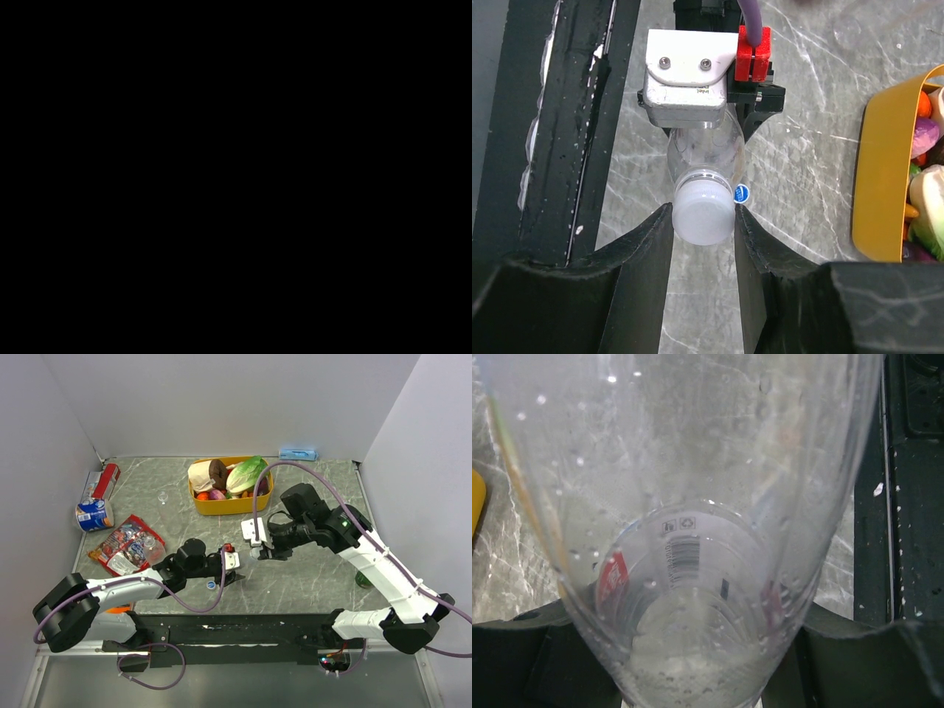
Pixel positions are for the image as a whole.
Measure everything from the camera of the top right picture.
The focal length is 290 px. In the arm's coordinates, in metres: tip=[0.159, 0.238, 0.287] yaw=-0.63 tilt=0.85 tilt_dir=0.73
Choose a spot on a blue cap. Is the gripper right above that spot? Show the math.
Blue cap: pixel (741, 193)
Spot straight below the gripper: (702, 210)
Offset right in the picture ≈ 0.107 m
Offset up in the picture ≈ -0.022 m (measured in the arm's xy plane; from this camera angle, the point appears above the landing spot)
Picture right, in the arm's axes = (cos(yaw), sin(yaw)) = (cos(-0.63), sin(-0.63)) = (0.808, -0.589)
Picture up, in the arm's axes = (-sin(yaw), cos(yaw)) = (0.589, 0.808)
Move = offset right × picture right + offset up × picture up = 0.107 × (0.808, -0.589) + (-0.022) × (0.589, 0.808) = (0.073, -0.081) m
Target = tip + move = (0.159, 0.238) + (0.073, -0.081) = (0.232, 0.157) m
Distance to move = √(0.073² + (-0.081)²) = 0.109 m
Lined up (within 0.02 m)? 0.109 ≥ 0.02, so no
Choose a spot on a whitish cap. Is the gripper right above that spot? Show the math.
Whitish cap: pixel (702, 213)
Spot straight below the gripper: (702, 210)
Offset right in the picture ≈ -0.004 m
Offset up in the picture ≈ 0.002 m
Picture right, in the arm's axes = (cos(yaw), sin(yaw)) = (cos(-0.63), sin(-0.63)) = (0.808, -0.589)
Picture up, in the arm's axes = (-sin(yaw), cos(yaw)) = (0.589, 0.808)
Move = offset right × picture right + offset up × picture up = -0.004 × (0.808, -0.589) + 0.002 × (0.589, 0.808) = (-0.002, 0.004) m
Target = tip + move = (0.159, 0.238) + (-0.002, 0.004) = (0.157, 0.242) m
Distance to move = √((-0.002)² + 0.004²) = 0.004 m
Lined up (within 0.02 m)? 0.004 < 0.02, so yes
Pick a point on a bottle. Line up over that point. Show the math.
Bottle: pixel (704, 151)
Spot straight below the gripper: (702, 210)
Offset right in the picture ≈ 0.009 m
Offset up in the picture ≈ 0.033 m
Picture right, in the arm's axes = (cos(yaw), sin(yaw)) = (cos(-0.63), sin(-0.63)) = (0.808, -0.589)
Picture up, in the arm's axes = (-sin(yaw), cos(yaw)) = (0.589, 0.808)
Move = offset right × picture right + offset up × picture up = 0.009 × (0.808, -0.589) + 0.033 × (0.589, 0.808) = (0.027, 0.021) m
Target = tip + move = (0.159, 0.238) + (0.027, 0.021) = (0.186, 0.259) m
Distance to move = √(0.027² + 0.021²) = 0.034 m
Lined up before moving (within 0.02 m)? 0.034 ≥ 0.02, so no
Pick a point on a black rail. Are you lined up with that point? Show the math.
Black rail: pixel (569, 125)
Spot straight below the gripper: (702, 210)
Offset right in the picture ≈ -0.133 m
Offset up in the picture ≈ 0.075 m
Picture right, in the arm's axes = (cos(yaw), sin(yaw)) = (cos(-0.63), sin(-0.63)) = (0.808, -0.589)
Picture up, in the arm's axes = (-sin(yaw), cos(yaw)) = (0.589, 0.808)
Move = offset right × picture right + offset up × picture up = -0.133 × (0.808, -0.589) + 0.075 × (0.589, 0.808) = (-0.063, 0.139) m
Target = tip + move = (0.159, 0.238) + (-0.063, 0.139) = (0.096, 0.377) m
Distance to move = √((-0.063)² + 0.139²) = 0.153 m
Lined up (within 0.02 m)? 0.153 ≥ 0.02, so no
